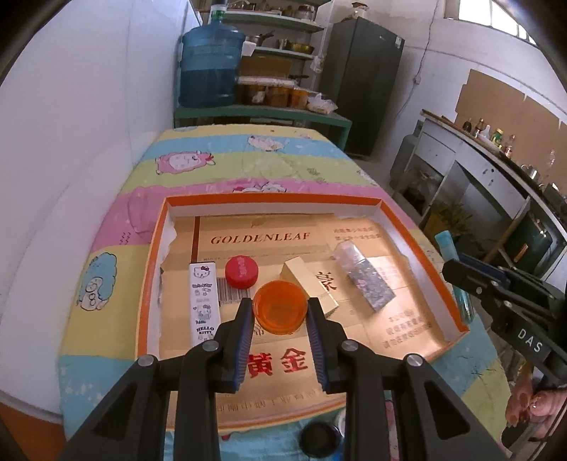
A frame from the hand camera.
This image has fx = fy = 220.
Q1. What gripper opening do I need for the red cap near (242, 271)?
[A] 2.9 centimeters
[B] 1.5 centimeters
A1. A

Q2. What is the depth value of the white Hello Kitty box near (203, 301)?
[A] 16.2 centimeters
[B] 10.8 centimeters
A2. A

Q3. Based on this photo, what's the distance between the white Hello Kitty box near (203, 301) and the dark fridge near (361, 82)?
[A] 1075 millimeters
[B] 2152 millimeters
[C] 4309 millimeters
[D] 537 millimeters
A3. B

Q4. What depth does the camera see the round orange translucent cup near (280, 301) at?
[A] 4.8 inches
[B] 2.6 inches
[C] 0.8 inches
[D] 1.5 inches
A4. A

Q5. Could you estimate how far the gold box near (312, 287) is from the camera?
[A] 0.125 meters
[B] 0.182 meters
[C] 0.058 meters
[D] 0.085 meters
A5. B

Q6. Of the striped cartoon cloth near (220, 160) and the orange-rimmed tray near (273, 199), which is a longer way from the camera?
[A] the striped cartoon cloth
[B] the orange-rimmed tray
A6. A

